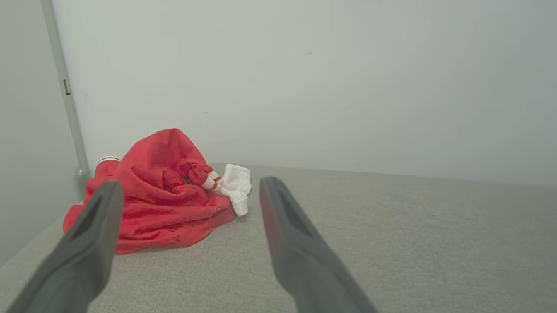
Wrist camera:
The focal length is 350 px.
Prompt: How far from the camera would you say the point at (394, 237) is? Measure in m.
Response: 0.381m

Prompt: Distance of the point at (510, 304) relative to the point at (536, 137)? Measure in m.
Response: 0.488m

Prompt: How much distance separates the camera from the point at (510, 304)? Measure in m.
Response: 0.305m

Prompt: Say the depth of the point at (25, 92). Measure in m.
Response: 0.615m

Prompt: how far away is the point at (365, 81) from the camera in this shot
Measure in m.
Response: 0.680m

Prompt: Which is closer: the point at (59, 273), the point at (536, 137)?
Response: The point at (59, 273)

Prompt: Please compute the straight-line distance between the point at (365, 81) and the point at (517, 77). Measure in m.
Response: 0.239m

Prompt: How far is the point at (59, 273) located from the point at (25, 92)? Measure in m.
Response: 0.733m

